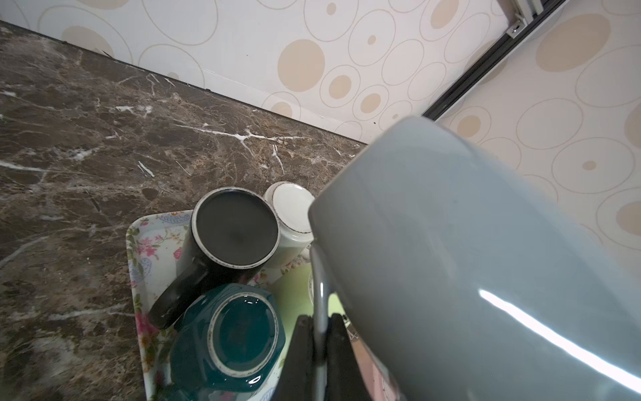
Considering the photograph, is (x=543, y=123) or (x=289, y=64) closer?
(x=289, y=64)

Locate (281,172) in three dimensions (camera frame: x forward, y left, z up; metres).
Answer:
(0.420, 0.068, 0.047)

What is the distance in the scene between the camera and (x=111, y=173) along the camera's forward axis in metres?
0.261

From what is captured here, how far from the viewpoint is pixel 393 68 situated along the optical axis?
0.545 meters

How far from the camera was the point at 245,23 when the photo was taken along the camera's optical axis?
392mm

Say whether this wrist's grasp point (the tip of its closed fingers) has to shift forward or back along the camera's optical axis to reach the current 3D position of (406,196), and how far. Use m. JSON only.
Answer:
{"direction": "back", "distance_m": 0.024}

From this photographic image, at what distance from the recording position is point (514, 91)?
546 mm

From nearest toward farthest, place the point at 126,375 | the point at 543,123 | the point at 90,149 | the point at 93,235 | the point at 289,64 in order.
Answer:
1. the point at 126,375
2. the point at 93,235
3. the point at 90,149
4. the point at 289,64
5. the point at 543,123

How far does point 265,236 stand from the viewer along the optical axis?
21.3 centimetres

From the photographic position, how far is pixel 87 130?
0.271 m

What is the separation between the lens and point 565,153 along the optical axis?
0.472 meters

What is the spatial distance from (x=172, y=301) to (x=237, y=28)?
42.2cm

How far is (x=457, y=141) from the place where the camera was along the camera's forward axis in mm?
76

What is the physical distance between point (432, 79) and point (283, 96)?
400 mm

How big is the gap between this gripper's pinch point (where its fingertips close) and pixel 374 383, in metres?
0.181

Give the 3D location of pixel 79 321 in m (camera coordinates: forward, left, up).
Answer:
(0.189, 0.202, -0.097)

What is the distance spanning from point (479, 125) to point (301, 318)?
713mm

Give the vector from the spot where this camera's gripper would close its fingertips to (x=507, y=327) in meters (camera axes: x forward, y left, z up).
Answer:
(-0.039, -0.048, 0.020)

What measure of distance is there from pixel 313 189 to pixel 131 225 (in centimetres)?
28.7

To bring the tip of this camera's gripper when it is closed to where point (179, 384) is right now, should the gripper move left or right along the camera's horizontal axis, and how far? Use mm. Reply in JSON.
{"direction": "left", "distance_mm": 87}

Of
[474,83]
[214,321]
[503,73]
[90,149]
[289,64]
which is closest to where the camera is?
[214,321]

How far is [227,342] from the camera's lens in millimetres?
140

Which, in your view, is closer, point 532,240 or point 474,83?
point 532,240

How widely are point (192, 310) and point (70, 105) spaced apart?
30.8cm

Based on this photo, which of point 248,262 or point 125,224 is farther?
point 125,224

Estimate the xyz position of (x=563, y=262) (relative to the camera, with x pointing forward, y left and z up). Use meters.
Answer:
(0.060, -0.066, -0.016)

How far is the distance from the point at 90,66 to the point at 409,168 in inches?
18.09
